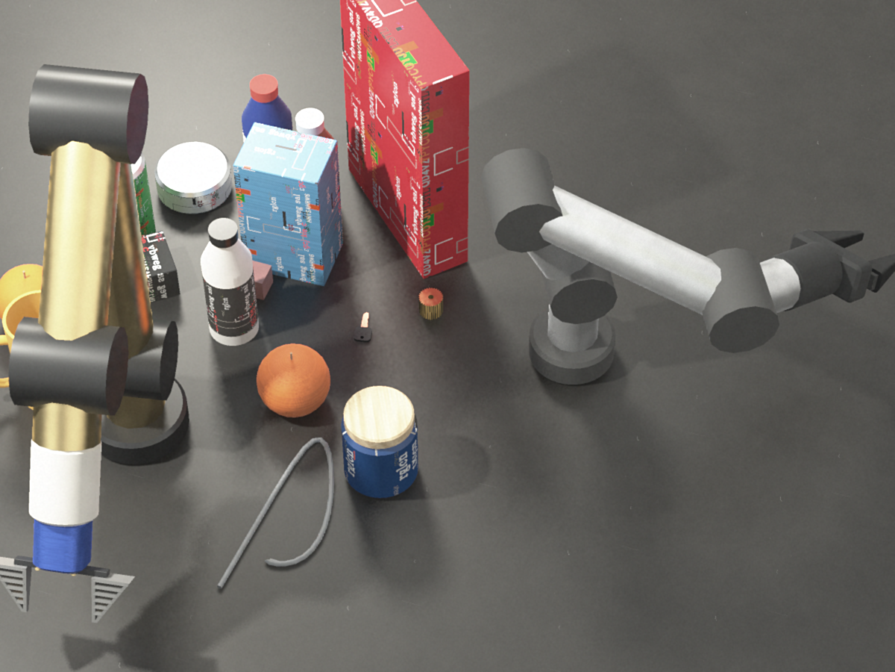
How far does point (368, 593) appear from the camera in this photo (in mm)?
2237

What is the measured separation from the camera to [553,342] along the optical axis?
2.387 m

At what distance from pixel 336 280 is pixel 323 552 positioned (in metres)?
0.356

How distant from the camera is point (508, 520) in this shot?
7.517 feet

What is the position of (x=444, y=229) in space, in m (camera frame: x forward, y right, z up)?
(2.447, -0.004, 0.114)

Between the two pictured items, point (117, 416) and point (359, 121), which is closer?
point (117, 416)

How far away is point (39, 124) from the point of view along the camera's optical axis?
2001 millimetres

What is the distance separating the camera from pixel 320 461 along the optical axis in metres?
2.337

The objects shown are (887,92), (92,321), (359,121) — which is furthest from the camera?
(887,92)

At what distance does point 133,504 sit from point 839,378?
749 mm

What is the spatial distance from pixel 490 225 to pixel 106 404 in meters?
0.657

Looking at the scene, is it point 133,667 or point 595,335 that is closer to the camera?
point 133,667

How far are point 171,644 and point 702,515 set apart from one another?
54.4 centimetres

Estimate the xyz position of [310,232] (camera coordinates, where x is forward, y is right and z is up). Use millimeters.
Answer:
(2422, -146, 110)

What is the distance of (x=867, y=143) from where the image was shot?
2621mm

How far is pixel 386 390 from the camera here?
227.2cm

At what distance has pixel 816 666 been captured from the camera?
2.184 meters
